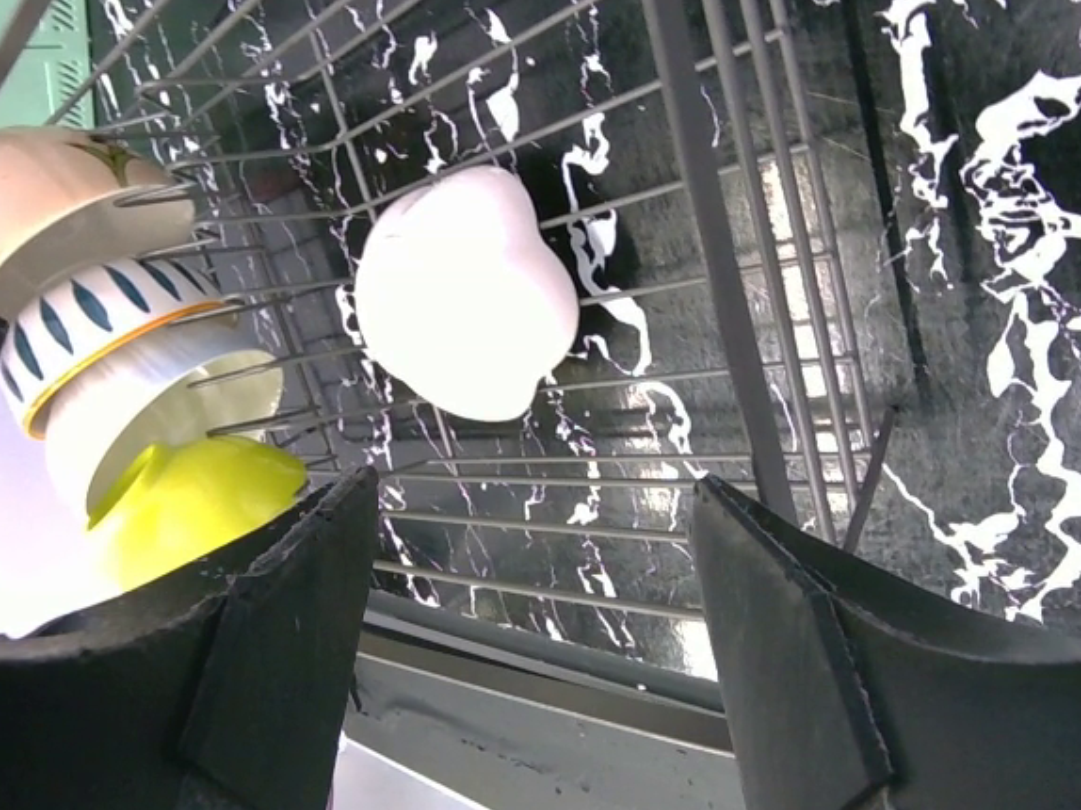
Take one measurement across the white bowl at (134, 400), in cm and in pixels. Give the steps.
True size ≈ 5.0 cm
Edge pixels: (123, 348), (176, 445)
Size in the image = √((176 − 123)² + (445 − 348)²) = 111 px
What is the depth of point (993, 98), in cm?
18.5
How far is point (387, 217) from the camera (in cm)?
27.8
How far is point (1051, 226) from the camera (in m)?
0.19
